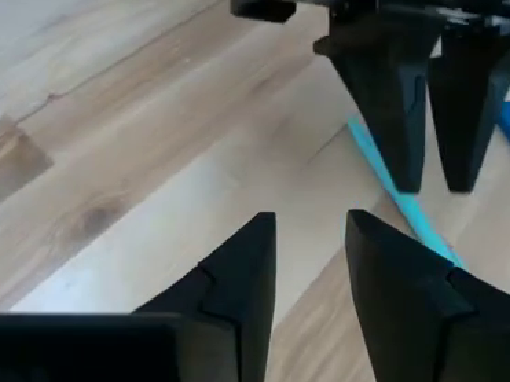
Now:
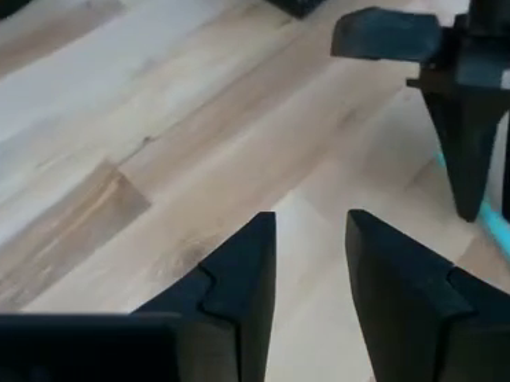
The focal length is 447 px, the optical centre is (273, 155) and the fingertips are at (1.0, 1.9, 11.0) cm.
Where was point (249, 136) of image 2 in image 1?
[162, 98]
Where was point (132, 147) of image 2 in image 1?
[35, 104]
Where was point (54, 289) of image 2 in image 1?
out of view
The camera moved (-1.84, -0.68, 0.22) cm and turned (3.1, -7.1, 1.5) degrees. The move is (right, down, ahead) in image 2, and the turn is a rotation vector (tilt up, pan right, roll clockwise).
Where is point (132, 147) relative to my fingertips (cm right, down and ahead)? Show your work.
In image 1: (35, 104)
Lens distortion: small, but the shift is too small to rely on once the turn is undone
Estimated depth ≈ 24.9 cm
Right of the camera = (x - centre x) · depth / focal length = (132 - 273) · 24.9 / 447 = -7.9 cm
Down from the camera = (y - centre y) · depth / focal length = (147 - 155) · 24.9 / 447 = -0.4 cm
Offset = (right, down, depth) - fingertips = (-7.9, -0.4, 24.9) - (1.0, 1.9, 11.0) = (-8.9, -2.3, 13.9) cm
Between the fingers? no
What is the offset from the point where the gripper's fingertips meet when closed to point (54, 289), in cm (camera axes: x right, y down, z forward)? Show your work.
In image 1: out of view, so can't triangulate
Estimated depth ≈ 20.3 cm
Right of the camera ≈ -10.1 cm
Down from the camera ≈ 6.1 cm
Offset = (right, down, depth) - fingertips = (-10.1, 6.1, 20.3) - (1.0, 1.9, 11.0) = (-11.1, 4.2, 9.3) cm
Between the fingers? no
